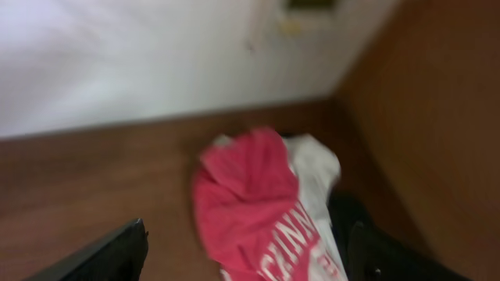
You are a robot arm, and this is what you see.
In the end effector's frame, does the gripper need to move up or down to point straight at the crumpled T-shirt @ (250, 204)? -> down
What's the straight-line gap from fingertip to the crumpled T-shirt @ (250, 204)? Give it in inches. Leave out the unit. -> 8.8
